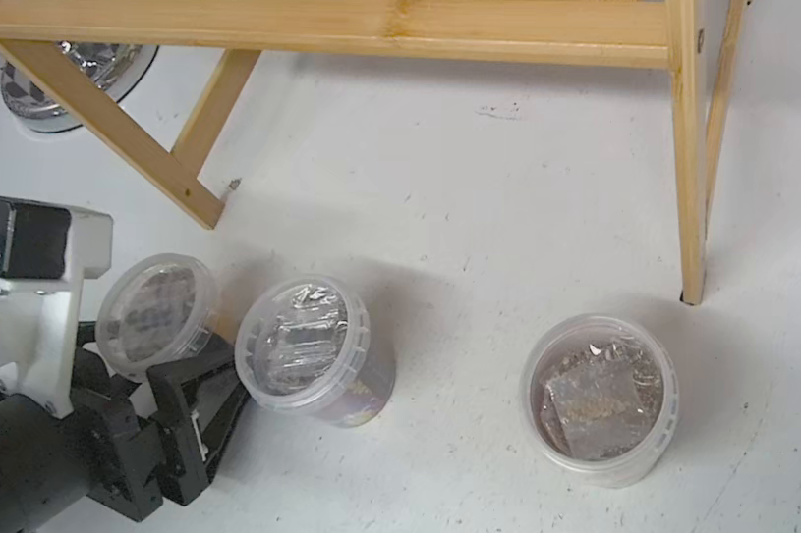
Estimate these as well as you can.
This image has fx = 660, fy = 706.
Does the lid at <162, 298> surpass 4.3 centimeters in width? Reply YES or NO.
YES

